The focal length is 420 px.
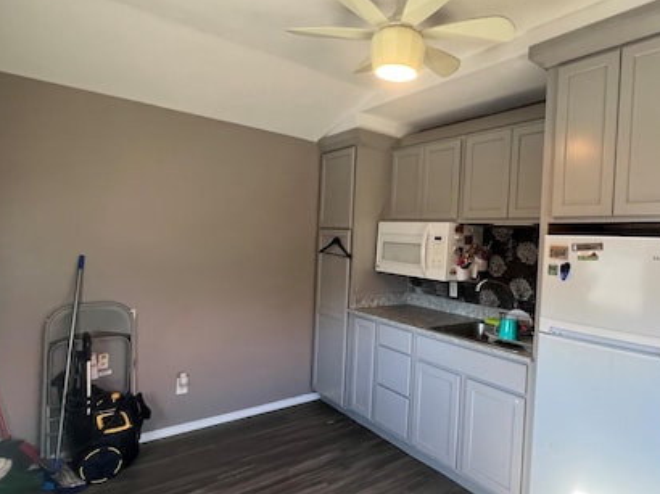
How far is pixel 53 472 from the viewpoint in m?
2.67

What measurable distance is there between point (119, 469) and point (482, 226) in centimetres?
281

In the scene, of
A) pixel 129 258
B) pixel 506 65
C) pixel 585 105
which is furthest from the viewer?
pixel 129 258

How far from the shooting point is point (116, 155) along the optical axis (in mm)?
3054

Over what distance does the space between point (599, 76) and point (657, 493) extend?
1751 millimetres

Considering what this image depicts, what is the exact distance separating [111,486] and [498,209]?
283 cm

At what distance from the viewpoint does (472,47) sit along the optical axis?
218 centimetres

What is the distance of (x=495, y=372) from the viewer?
221 centimetres

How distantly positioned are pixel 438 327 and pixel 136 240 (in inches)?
84.9

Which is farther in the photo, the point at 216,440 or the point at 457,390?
the point at 216,440

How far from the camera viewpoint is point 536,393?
6.27 feet

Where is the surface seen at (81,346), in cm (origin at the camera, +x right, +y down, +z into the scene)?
(-149, 62, 289)

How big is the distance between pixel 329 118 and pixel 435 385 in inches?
88.4

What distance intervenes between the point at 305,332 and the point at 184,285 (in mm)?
1110

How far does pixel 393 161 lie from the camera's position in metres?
3.54

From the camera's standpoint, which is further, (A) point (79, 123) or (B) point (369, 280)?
(B) point (369, 280)

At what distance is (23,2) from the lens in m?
2.30

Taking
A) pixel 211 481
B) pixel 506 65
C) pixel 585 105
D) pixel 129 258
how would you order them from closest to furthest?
pixel 585 105, pixel 506 65, pixel 211 481, pixel 129 258

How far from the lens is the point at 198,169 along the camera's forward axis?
3.31 m

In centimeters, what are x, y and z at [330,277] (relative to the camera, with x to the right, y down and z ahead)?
(4, 27, 368)

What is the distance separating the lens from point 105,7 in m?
2.35

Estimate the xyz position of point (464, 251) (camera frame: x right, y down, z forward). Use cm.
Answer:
(95, 3, 281)

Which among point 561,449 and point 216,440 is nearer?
point 561,449
